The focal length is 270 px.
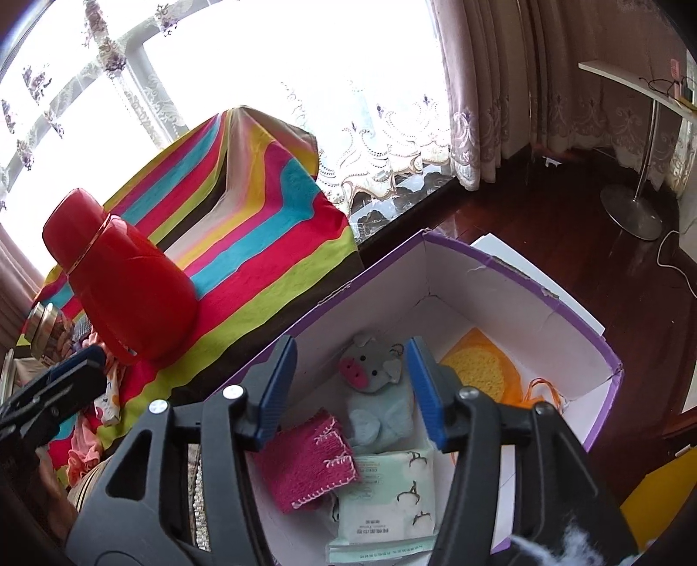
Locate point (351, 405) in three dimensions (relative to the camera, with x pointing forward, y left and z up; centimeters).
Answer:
(25.7, 0.1, -13.8)

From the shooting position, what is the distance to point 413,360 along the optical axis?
103 millimetres

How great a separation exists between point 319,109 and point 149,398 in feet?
2.813

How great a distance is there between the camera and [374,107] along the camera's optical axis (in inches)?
33.42

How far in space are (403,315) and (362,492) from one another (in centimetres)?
21.3

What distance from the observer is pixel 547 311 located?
0.185m

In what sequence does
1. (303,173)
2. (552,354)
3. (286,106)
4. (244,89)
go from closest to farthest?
1. (552,354)
2. (303,173)
3. (244,89)
4. (286,106)

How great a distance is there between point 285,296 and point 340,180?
77.8 centimetres

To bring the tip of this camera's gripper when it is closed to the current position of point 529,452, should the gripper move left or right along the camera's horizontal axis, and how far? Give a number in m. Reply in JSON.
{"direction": "right", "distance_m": 0.051}

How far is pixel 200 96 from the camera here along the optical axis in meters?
0.541

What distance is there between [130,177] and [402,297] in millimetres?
750

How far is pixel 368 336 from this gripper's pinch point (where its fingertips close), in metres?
0.167

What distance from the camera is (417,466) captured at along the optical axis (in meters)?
0.185

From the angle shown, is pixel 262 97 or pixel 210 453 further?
pixel 262 97

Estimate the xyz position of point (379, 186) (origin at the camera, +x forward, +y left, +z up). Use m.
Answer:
(1.033, -0.109, 0.342)

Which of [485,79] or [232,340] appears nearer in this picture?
[232,340]

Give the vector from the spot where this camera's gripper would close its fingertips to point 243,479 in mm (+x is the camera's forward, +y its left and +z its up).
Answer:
(-85, 26, -11)

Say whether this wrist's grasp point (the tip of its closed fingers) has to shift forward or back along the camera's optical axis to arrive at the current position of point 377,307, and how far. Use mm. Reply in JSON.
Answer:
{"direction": "forward", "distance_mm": 154}

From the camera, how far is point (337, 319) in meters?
0.254

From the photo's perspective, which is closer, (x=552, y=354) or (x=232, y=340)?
(x=552, y=354)

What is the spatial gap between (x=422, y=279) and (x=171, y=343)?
1.023 ft

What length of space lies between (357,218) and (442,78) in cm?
71.5

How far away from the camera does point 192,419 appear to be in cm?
6.3

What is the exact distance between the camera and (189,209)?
0.496 meters

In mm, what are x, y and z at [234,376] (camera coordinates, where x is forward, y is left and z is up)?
(208, 103, -91)

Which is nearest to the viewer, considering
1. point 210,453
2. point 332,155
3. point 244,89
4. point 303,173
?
point 210,453

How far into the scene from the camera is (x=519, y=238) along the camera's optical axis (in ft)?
3.085
